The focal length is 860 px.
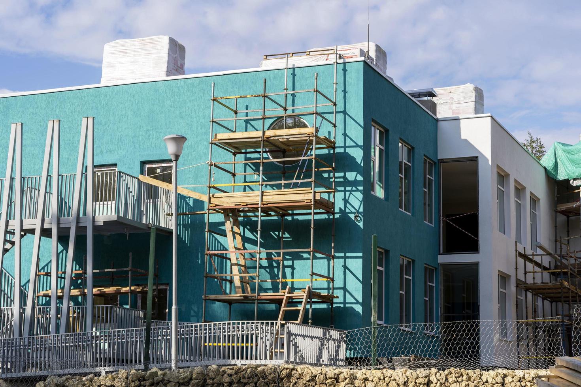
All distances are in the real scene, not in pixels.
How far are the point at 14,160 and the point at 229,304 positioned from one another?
8.02m

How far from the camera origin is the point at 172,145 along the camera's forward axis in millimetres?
17703

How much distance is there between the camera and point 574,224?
37.6 m

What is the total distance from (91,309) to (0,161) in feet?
26.9

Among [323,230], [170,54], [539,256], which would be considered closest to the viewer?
[323,230]

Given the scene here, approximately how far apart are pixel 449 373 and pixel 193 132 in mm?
10993

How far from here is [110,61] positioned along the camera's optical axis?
27.9 metres

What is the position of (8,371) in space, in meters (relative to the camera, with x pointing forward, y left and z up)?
(20.52, 6.70, -4.22)

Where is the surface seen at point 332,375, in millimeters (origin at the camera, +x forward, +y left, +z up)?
(17469, -844, -3684)

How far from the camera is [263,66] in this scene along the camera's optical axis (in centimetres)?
2538

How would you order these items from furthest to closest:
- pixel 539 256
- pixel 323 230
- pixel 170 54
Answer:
pixel 539 256, pixel 170 54, pixel 323 230

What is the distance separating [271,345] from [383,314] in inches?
217

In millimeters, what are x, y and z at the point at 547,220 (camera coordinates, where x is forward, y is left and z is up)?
(35531, -10569, -1115)

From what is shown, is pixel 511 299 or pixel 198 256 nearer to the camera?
pixel 198 256

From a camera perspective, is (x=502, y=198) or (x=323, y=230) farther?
(x=502, y=198)

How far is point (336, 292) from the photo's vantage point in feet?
72.9

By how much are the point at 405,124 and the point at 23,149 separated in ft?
38.4

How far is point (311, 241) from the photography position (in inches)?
866

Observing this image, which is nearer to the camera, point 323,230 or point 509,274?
point 323,230

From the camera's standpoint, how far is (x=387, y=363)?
22234mm

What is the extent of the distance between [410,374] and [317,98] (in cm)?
895

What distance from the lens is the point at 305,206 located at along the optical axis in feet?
71.4

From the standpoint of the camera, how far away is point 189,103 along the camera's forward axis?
24.9m
